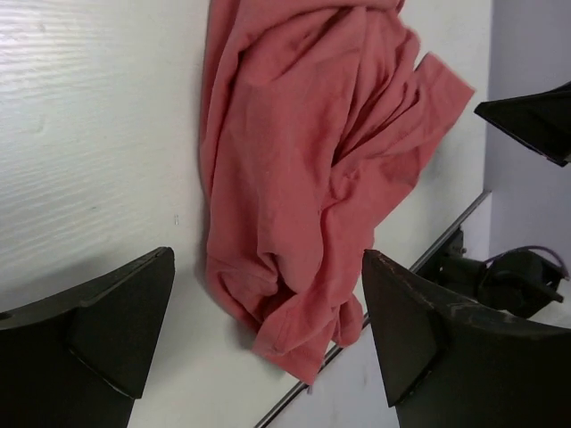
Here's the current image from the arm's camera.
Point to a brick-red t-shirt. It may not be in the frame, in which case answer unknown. 303,177
